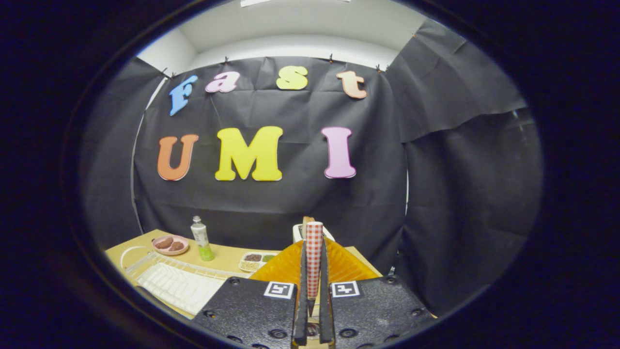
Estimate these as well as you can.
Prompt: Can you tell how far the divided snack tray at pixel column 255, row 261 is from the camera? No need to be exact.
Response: 48 cm

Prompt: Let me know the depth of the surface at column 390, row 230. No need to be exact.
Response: 76 cm

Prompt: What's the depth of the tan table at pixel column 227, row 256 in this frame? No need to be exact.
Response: 50 cm

